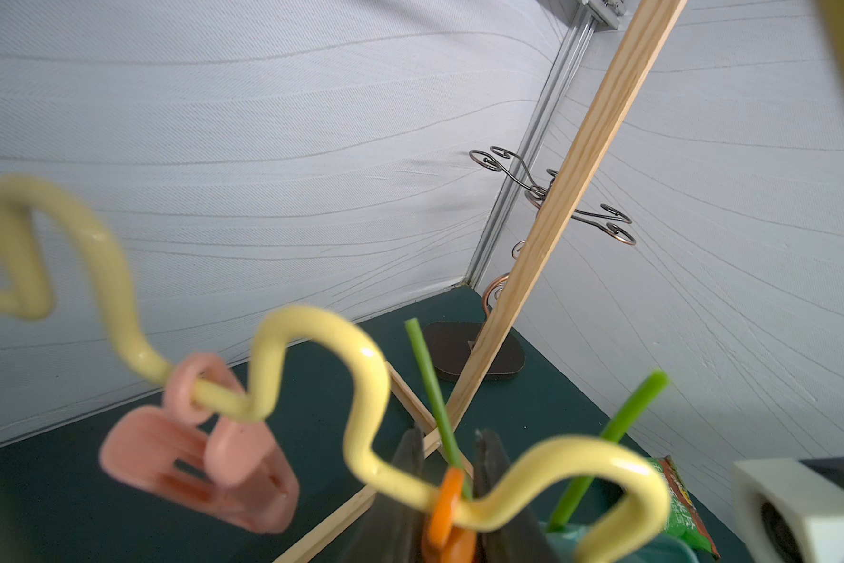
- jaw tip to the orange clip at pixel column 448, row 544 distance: 1.2 in
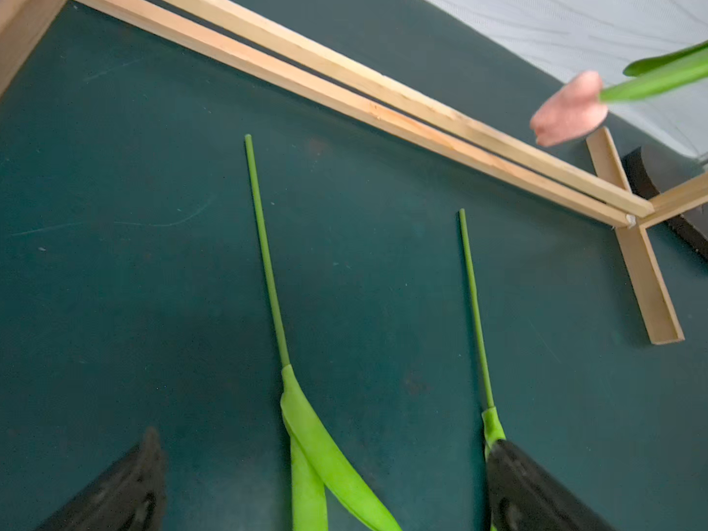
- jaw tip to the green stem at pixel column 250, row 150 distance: 8.1 in
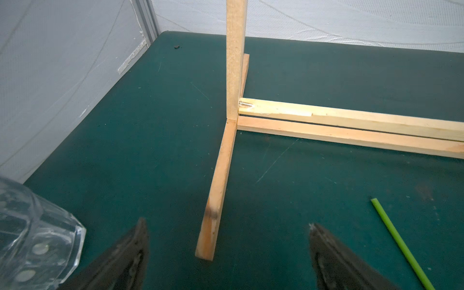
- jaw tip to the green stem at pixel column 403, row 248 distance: 5.8 in
